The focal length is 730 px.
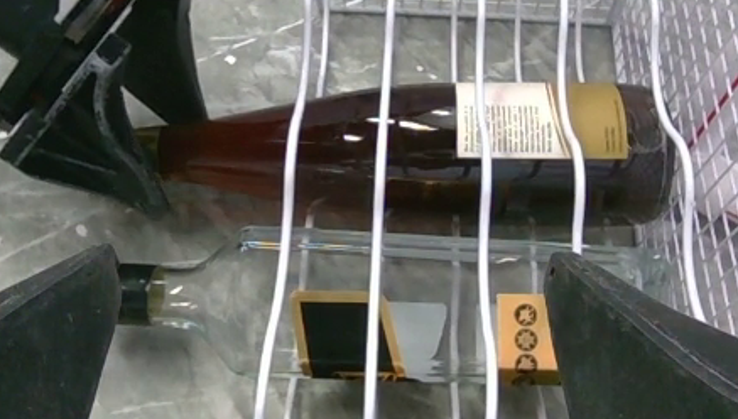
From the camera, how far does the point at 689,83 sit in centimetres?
35.6

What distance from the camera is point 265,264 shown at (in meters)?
0.319

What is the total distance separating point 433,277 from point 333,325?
9.6 centimetres

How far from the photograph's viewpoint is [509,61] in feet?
1.541

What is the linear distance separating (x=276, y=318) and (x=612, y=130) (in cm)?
18.4

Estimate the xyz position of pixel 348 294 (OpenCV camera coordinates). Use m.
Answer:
(-0.009, 0.036, 0.316)

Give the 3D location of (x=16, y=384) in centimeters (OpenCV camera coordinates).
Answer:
(-5.2, 2.5, 10.7)

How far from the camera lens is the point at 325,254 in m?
0.393

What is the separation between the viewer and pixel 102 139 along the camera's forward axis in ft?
1.118

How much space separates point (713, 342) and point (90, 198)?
1.273 ft

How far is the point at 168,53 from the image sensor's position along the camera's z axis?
0.354 m

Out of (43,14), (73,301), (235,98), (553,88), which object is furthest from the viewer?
(235,98)

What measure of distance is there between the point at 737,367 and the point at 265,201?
0.352 meters

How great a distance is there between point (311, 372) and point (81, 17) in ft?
0.578

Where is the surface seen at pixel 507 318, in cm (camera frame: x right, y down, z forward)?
(5.9, 4.6, 31.6)

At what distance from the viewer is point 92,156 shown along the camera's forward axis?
35.4 centimetres

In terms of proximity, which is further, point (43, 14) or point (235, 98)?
point (235, 98)

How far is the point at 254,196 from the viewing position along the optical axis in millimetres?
417

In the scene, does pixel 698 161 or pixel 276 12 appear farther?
pixel 276 12

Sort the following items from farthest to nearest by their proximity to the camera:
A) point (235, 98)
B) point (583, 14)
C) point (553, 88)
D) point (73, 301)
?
point (583, 14), point (235, 98), point (553, 88), point (73, 301)

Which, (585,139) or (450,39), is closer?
(585,139)

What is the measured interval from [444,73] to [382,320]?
20.7cm

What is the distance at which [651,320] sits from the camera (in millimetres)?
103
